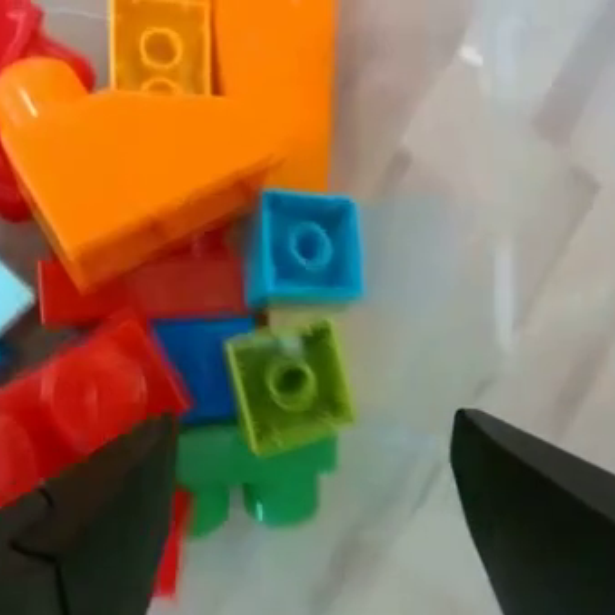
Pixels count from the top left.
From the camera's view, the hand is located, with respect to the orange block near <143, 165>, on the right.
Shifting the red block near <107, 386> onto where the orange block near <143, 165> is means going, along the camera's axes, 0.01 meters right, 0.06 meters up and 0.01 meters forward.
